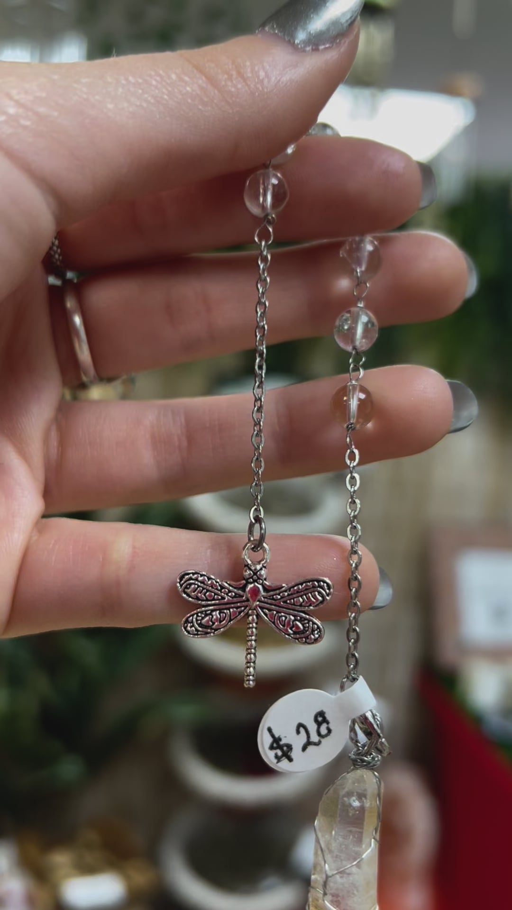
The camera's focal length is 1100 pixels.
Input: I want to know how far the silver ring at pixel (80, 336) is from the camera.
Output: It's roughly 192 millimetres from the lens.
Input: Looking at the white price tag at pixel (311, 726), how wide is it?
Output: About 12 millimetres across.
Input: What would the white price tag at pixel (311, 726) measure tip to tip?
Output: My estimate is 20 millimetres.
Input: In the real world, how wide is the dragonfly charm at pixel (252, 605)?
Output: It measures about 23 millimetres.
